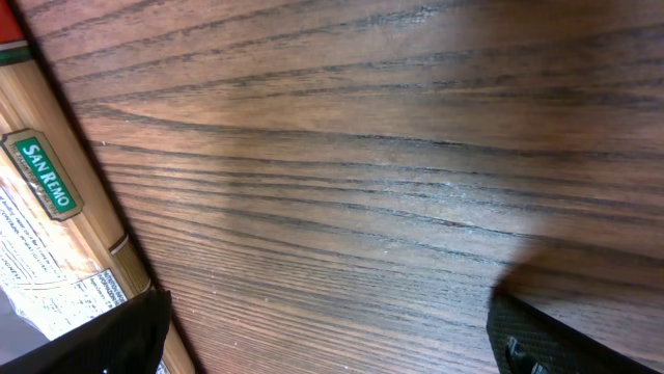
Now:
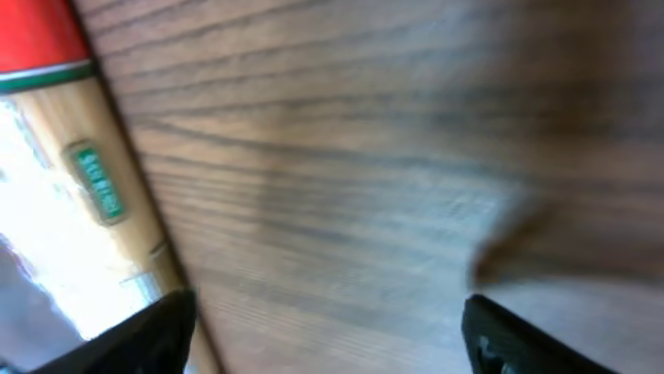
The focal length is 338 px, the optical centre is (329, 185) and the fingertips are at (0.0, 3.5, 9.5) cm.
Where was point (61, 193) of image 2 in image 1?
[6, 187]
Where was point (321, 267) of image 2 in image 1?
[293, 257]
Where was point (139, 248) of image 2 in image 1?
[97, 244]
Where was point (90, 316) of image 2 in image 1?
[51, 317]
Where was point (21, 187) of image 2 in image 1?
out of view
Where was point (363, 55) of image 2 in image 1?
[318, 23]
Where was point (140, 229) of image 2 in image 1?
[97, 223]
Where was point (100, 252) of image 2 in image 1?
[53, 250]
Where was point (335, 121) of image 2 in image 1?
[291, 98]
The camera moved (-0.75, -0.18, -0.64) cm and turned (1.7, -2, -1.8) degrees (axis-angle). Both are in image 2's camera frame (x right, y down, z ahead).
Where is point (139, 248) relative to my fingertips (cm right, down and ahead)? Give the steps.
In image 1: (97, 244)
Lens distortion: small
With the camera's turn undone = (97, 244) rotated by (-1.7, 2, 1.8) degrees = (111, 246)
Shift in x = 111 − 139 = -28 px
Pixels from centre = 111 − 329 = -218 px
Depth = (focal length × move right − pixels from centre × move ahead) / shift = (338 × (-0.75) − (-218) × (-0.64)) / (-28) = (-253.5 − 139.52) / (-28) = -393.02 / (-28) = 14.0 cm
Right of the camera = (x − centre x) × depth / focal length = (139 − 329) × 14.0 / 338 = -7.9 cm
Down from the camera = (y − centre y) × depth / focal length = (248 − 185) × 14.0 / 338 = 2.6 cm
Offset = (right, down, depth) − fingertips = (-7.9, 2.6, 14.0) − (0.0, 3.5, 9.5) = (-7.9, -0.9, 4.5) cm
Between the fingers? no
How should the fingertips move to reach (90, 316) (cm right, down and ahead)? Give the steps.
In image 1: (51, 317)
Lens distortion: small
With the camera's turn undone = (51, 317) rotated by (-1.7, 2, 1.8) degrees = (63, 316)
Shift in x = 63 − 90 = -27 px
Pixels from centre = 63 − 329 = -266 px
Depth = (focal length × move right − pixels from centre × move ahead) / shift = (338 × (-0.75) − (-266) × (-0.64)) / (-27) = (-253.5 − 170.24) / (-27) = -423.74 / (-27) = 15.7 cm
Right of the camera ≈ -11.2 cm
Down from the camera ≈ 6.2 cm
Offset = (right, down, depth) − fingertips = (-11.2, 6.2, 15.7) − (0.0, 3.5, 9.5) = (-11.2, 2.7, 6.2) cm
Between the fingers? no
